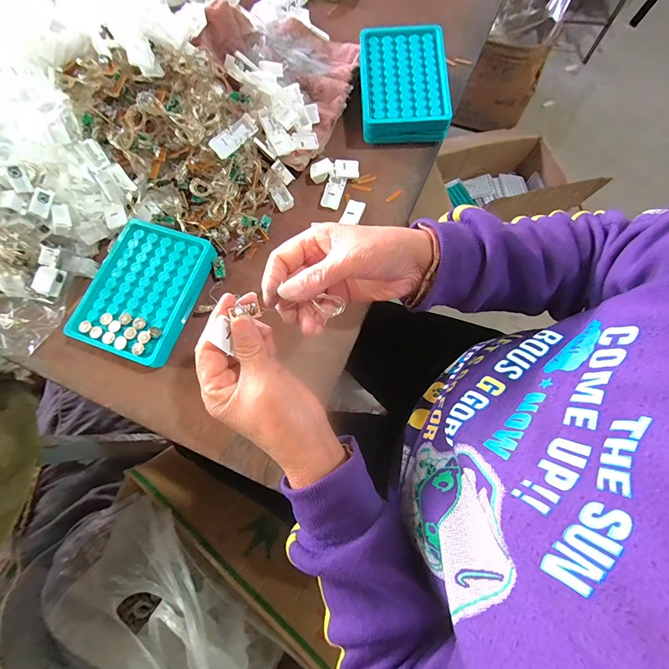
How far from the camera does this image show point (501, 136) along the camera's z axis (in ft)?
3.548

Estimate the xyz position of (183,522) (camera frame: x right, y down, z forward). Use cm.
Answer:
(-22.5, 28.0, 49.6)

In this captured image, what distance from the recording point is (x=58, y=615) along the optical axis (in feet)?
1.471

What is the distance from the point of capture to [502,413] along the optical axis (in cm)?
24.3

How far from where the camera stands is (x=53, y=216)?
0.319m

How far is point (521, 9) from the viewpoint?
112.2 cm

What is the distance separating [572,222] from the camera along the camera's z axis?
299 mm

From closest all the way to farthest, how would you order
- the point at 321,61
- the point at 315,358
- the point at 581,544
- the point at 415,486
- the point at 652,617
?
the point at 652,617 → the point at 581,544 → the point at 415,486 → the point at 315,358 → the point at 321,61

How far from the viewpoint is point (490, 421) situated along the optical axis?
0.789ft

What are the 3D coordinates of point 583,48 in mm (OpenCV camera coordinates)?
(1032, -1184, 1379)

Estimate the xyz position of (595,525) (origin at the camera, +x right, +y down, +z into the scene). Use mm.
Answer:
(126, 92, 160)

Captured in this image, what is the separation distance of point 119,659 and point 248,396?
38.6 centimetres

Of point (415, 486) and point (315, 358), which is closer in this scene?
point (415, 486)

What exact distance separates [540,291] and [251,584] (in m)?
0.529

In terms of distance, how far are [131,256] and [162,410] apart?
15.7 centimetres

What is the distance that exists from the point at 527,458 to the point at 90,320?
0.376m

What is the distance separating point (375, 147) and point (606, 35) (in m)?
1.735

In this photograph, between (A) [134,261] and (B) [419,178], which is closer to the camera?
(A) [134,261]

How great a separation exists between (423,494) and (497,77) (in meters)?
1.339

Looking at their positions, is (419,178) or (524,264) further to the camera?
(419,178)

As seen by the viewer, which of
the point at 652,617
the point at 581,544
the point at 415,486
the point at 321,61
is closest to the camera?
the point at 652,617

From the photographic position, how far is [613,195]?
4.776ft

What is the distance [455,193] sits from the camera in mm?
1168
